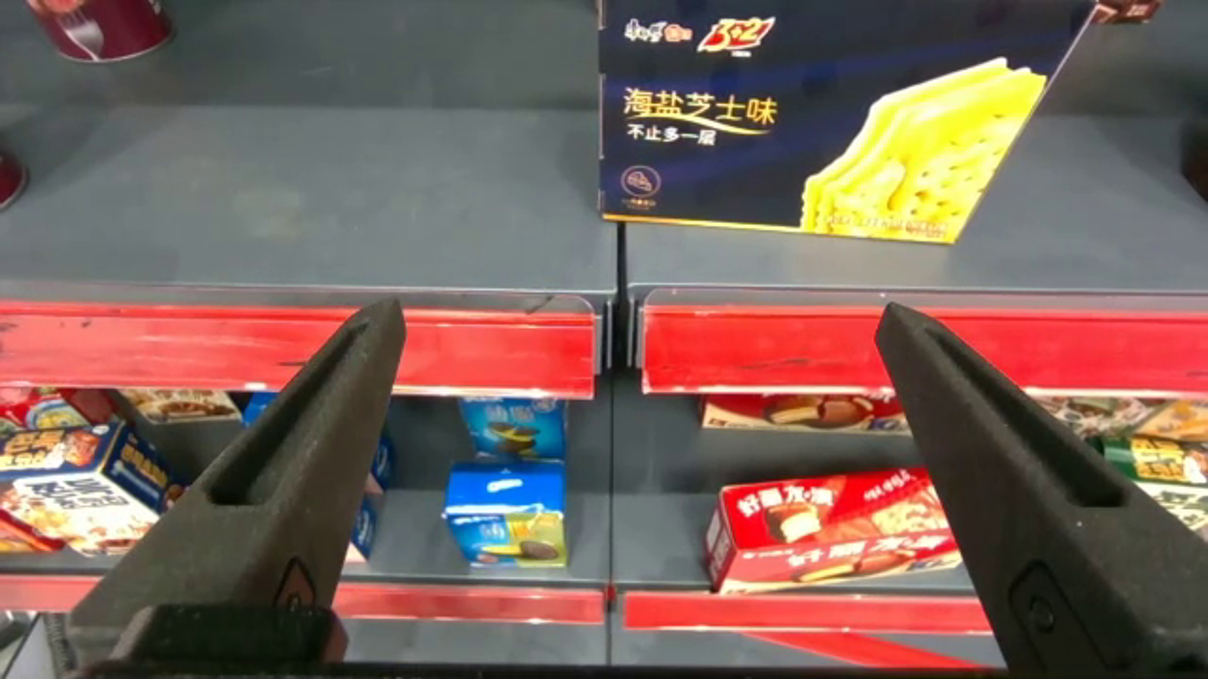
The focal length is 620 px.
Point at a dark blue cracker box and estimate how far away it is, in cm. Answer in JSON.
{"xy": [852, 114], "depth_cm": 23.0}
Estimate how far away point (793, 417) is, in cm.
66.7
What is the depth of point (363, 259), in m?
0.276
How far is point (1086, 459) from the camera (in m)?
0.081
